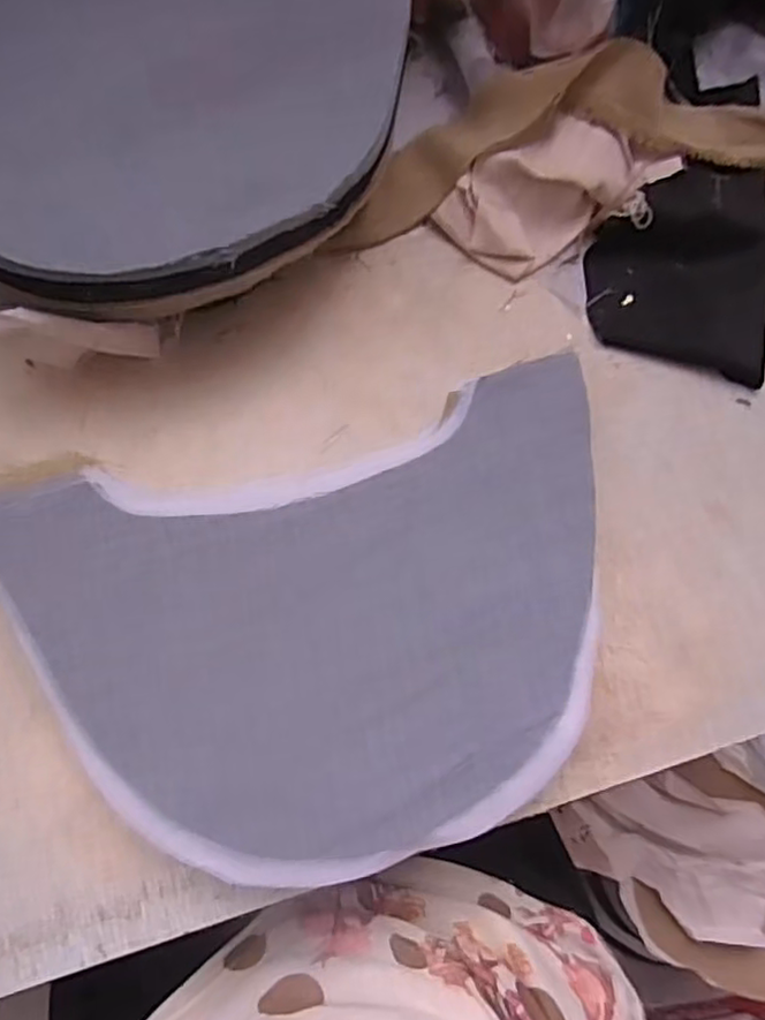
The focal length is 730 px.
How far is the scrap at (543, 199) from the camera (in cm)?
40.1
